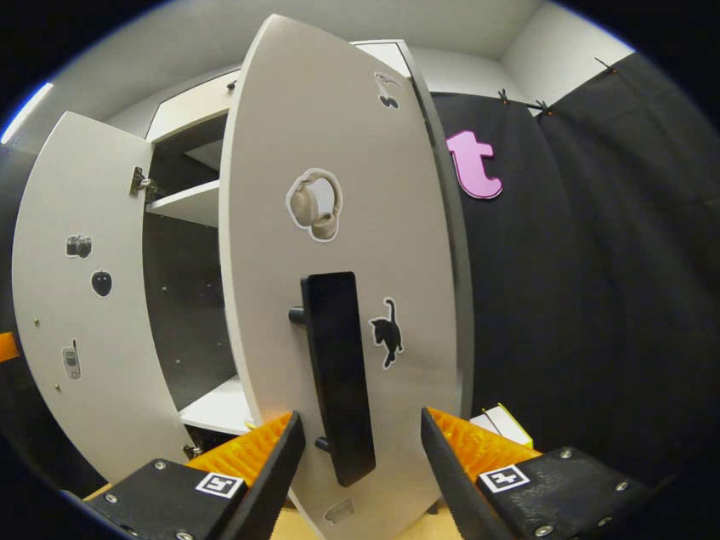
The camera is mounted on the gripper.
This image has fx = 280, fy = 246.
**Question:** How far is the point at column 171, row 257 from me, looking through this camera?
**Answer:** It's about 46.6 centimeters away.

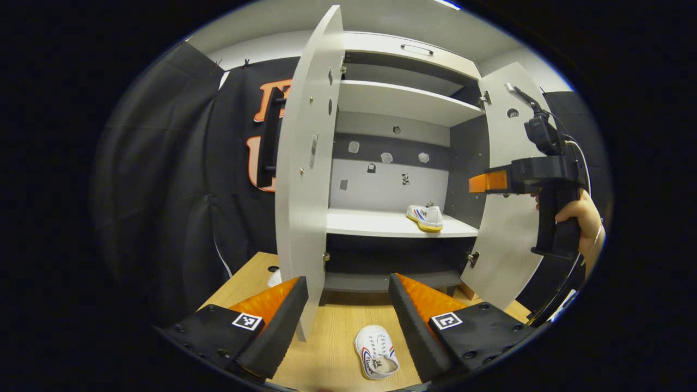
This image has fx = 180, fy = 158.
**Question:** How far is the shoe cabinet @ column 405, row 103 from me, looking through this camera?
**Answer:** It's about 48.8 centimeters away.

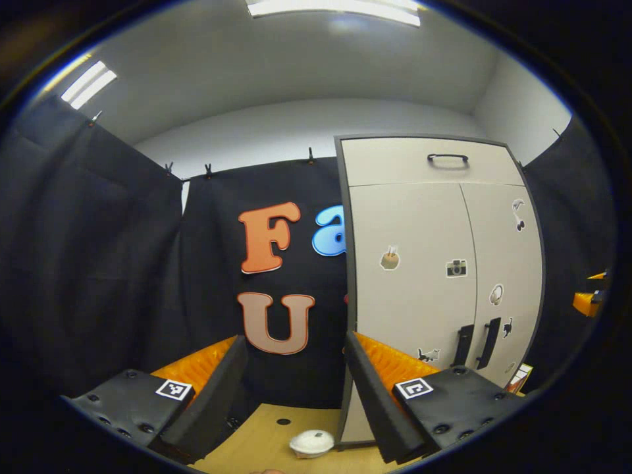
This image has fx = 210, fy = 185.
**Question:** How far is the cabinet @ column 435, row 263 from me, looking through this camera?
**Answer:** It's about 38.0 centimeters away.

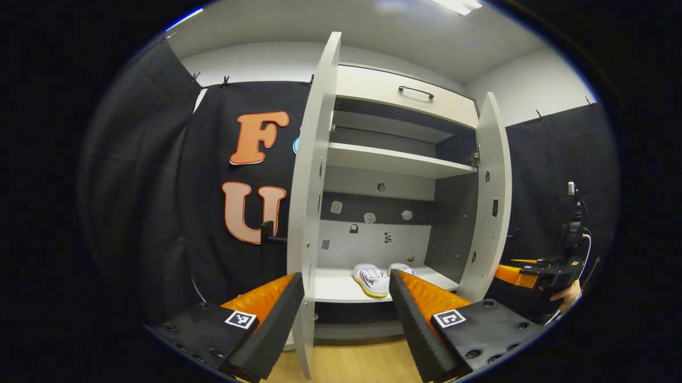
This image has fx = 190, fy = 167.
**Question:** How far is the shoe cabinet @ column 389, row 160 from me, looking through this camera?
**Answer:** It's about 53.3 centimeters away.

